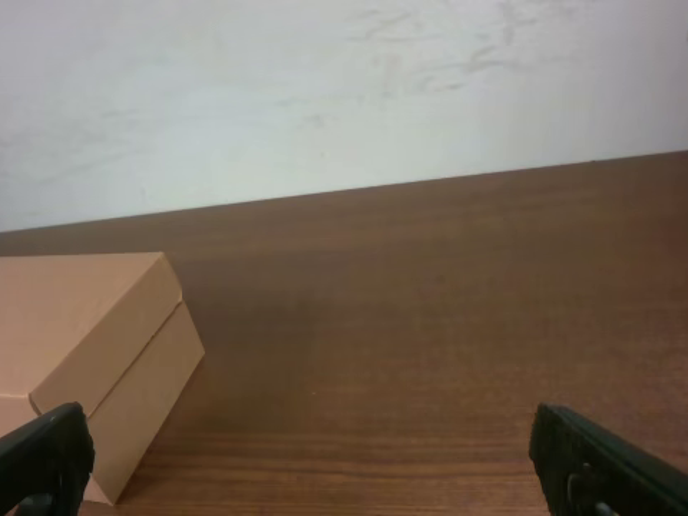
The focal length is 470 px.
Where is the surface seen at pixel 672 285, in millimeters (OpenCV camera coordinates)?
(255, 22, 375)

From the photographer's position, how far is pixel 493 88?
0.556 meters

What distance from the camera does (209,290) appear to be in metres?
0.458

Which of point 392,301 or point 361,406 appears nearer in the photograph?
point 361,406

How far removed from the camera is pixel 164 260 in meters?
0.322

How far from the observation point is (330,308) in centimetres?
40.7

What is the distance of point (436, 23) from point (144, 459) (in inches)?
20.06

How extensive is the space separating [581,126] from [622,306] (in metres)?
0.300

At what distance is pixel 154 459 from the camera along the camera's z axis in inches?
11.63

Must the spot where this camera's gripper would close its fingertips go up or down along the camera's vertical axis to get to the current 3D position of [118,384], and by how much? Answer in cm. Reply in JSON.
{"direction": "down", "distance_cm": 4.4}

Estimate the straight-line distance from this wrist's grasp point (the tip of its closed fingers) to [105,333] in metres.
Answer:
0.219

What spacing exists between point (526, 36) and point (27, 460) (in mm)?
590

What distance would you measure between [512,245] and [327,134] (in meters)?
0.272

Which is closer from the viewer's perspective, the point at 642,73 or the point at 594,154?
the point at 642,73

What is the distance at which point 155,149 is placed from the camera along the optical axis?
61.2cm

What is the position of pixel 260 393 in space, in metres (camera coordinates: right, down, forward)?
(-0.061, 0.098, 0.333)

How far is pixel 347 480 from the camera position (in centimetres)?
26.7

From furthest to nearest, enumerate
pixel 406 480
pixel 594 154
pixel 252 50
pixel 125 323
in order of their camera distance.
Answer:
pixel 594 154
pixel 252 50
pixel 125 323
pixel 406 480

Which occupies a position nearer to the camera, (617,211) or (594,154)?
(617,211)

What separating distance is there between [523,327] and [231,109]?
0.429 meters

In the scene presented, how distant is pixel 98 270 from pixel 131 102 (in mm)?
353

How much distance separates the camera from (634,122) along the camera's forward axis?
1.876 feet

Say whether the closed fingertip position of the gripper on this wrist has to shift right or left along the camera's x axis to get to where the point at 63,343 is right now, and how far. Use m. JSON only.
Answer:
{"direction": "left", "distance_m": 0.149}

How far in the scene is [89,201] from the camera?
659 millimetres

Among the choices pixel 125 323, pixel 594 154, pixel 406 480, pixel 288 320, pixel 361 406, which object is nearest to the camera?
pixel 406 480

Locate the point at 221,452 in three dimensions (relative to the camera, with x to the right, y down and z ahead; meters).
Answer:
(-0.079, 0.125, 0.294)

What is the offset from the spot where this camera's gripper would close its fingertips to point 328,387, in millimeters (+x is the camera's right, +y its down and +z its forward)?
(-5, 57, 235)
